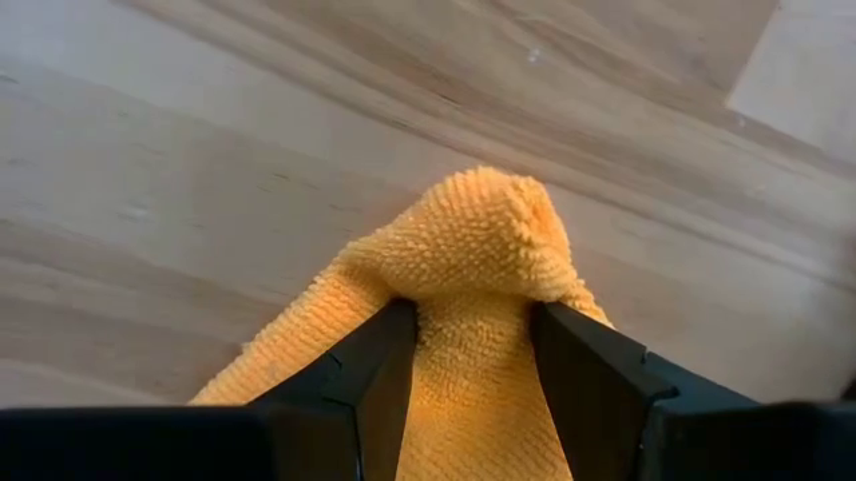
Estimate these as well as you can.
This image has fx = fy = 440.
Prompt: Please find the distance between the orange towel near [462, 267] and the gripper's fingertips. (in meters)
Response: 0.019 meters

